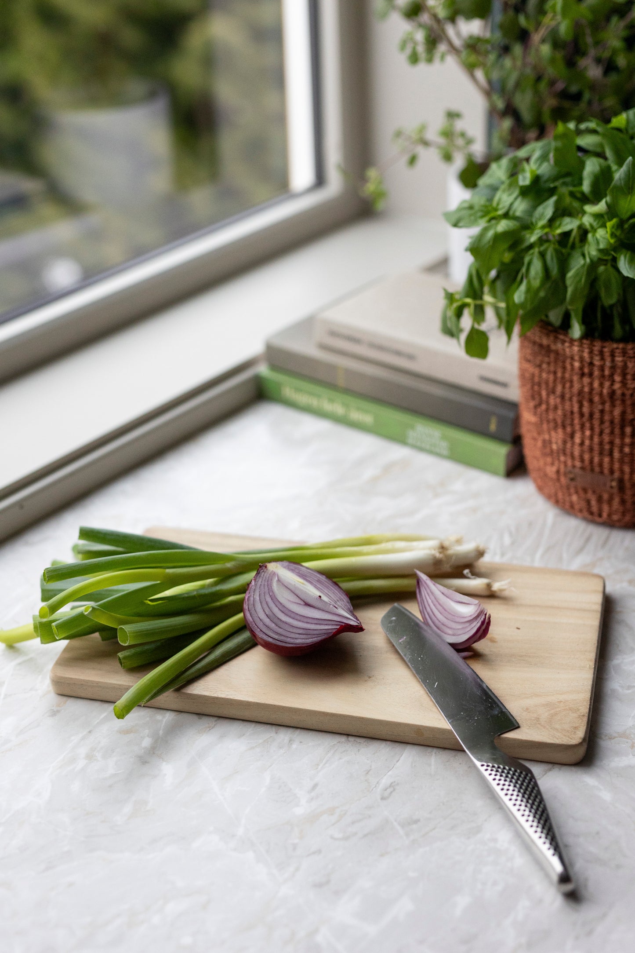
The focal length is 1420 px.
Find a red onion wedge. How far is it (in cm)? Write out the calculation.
Position in the image: (295, 608)
Edges: (244, 600), (359, 620)
Apparent size = √((359 - 244)² + (620 - 600)²) = 117 px
Real size ≈ 7.6 cm
Distance from the camera = focal length × real size / apparent size = 1420 × 7.6 / 117 = 92.2 cm
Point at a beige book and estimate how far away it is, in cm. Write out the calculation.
Position in the image: (415, 334)
Edges: (331, 306), (516, 371)
Apparent size = √((516 - 331)² + (371 - 306)²) = 196 px
Real size ≈ 16.6 cm
Distance from the camera = focal length × real size / apparent size = 1420 × 16.6 / 196 = 120.3 cm
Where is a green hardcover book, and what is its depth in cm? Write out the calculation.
Position in the image: (391, 422)
Edges: (260, 378), (519, 462)
Apparent size = √((519 - 260)² + (462 - 378)²) = 272 px
Real size ≈ 23.2 cm
Distance from the camera = focal length × real size / apparent size = 1420 × 23.2 / 272 = 121.1 cm
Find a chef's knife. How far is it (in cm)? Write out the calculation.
Position in the image: (479, 731)
Edges: (399, 605), (573, 888)
Apparent size = √((573 - 399)² + (888 - 605)²) = 332 px
Real size ≈ 20.8 cm
Distance from the camera = focal length × real size / apparent size = 1420 × 20.8 / 332 = 89.0 cm
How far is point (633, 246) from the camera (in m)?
0.934
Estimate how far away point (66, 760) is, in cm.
90.6
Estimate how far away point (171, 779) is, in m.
0.890
